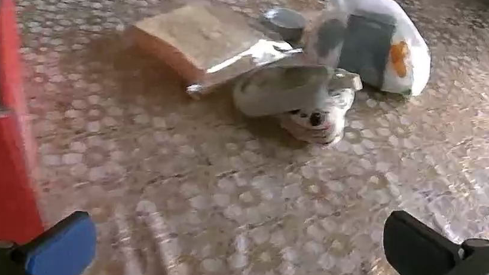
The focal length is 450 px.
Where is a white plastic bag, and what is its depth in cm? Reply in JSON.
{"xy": [363, 32], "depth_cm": 39.5}
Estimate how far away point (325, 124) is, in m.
0.319
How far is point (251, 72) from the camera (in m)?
0.356
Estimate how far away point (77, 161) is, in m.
0.292
